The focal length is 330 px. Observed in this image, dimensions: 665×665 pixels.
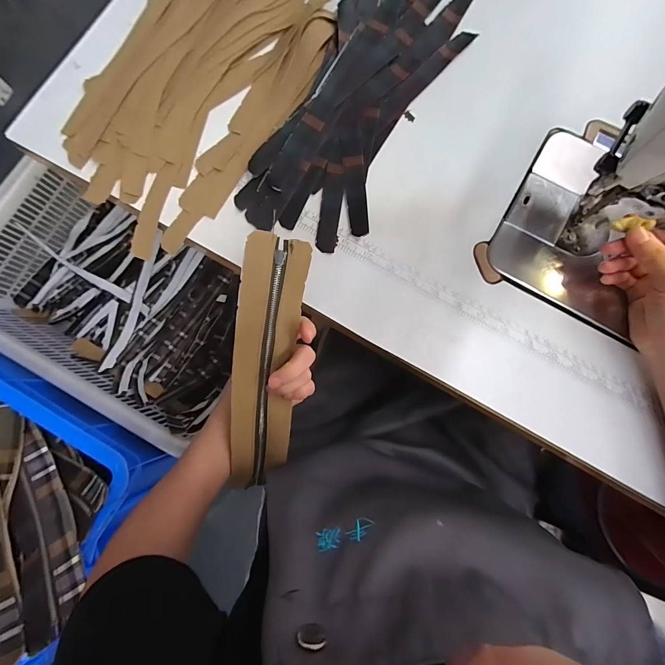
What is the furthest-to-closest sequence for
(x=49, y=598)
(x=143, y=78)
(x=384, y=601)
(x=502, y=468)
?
(x=502, y=468) → (x=143, y=78) → (x=49, y=598) → (x=384, y=601)

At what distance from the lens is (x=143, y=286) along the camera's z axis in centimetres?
52.8

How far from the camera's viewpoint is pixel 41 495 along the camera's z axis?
34.9 cm

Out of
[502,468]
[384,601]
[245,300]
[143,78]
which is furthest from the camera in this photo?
[502,468]

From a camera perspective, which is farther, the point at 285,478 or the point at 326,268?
the point at 326,268

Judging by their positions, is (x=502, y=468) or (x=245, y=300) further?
(x=502, y=468)

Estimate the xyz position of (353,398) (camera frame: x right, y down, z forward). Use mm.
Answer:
(33, 103, 510)

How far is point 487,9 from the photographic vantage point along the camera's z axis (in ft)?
1.22

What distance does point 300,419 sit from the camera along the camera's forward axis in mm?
512

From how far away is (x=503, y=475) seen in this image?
44.0 cm

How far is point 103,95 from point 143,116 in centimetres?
5.8

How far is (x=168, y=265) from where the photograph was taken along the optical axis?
52.9 centimetres

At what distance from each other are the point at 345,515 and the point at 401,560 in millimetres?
50

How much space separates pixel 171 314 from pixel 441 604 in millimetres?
488

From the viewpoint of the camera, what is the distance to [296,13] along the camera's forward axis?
36.8 centimetres

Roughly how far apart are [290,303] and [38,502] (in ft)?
1.14

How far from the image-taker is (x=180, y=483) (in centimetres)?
28.7

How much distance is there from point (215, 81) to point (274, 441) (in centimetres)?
38.6

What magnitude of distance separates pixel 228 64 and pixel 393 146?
20.2 centimetres

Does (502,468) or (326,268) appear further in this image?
(502,468)

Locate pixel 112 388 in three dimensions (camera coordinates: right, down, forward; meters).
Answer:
(-0.305, 0.077, 0.452)

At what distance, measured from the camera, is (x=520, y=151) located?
1.134 ft

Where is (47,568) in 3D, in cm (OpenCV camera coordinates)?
(-27.1, 22.5, 31.0)
